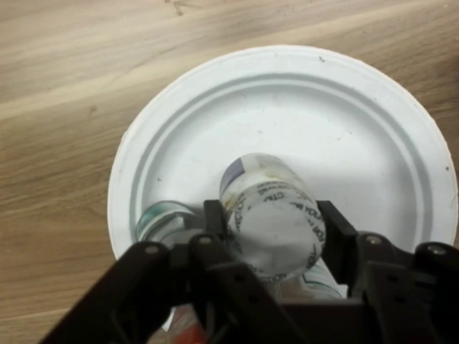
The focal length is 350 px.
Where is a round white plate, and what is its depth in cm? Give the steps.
Position in the image: (312, 127)
Edges: (117, 152), (447, 146)
Size in pixels = sqrt((447 - 117)**2 + (152 - 146)**2) = 330 px
Real size ~ 19.8 cm
Distance from the camera = focal length * real size / size in pixels = 350 * 19.8 / 330 = 21.0 cm
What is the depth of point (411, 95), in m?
0.199
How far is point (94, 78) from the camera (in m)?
0.241
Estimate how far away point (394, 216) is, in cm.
23.0
